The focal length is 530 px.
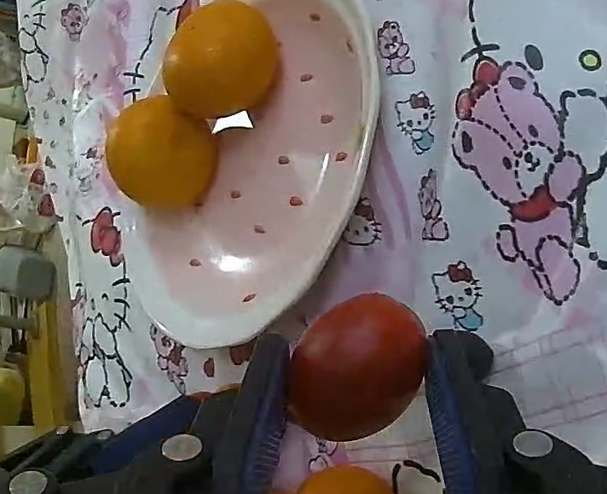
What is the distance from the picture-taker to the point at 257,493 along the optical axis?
0.266 ft

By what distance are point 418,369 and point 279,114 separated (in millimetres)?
183

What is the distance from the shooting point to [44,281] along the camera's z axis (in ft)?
5.991

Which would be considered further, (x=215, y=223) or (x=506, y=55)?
(x=215, y=223)

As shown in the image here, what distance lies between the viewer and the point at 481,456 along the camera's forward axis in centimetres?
7.7

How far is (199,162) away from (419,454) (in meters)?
0.185

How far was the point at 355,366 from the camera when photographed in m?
0.112

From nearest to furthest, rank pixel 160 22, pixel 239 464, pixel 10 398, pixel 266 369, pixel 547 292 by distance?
pixel 239 464 → pixel 266 369 → pixel 547 292 → pixel 160 22 → pixel 10 398

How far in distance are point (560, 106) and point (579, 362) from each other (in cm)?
8.2

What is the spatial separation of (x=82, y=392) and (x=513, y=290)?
0.319m

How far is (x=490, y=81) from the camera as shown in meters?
0.164

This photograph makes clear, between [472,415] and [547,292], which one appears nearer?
[472,415]

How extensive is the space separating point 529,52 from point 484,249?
0.070 metres

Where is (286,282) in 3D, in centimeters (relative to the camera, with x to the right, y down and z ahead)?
(-0.8, 1.5, 22.7)

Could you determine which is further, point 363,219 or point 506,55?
point 363,219

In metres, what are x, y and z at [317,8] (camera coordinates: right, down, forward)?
(0.005, -0.116, 0.237)

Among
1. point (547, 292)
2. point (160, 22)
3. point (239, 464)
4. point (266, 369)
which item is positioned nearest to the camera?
point (239, 464)

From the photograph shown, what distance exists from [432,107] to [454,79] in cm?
1.9

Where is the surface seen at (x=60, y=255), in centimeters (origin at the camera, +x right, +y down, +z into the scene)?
(-90.5, 4.1, 181.2)

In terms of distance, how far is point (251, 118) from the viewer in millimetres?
282

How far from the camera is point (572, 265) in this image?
14.7 centimetres

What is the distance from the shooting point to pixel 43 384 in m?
1.399

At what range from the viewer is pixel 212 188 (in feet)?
0.971
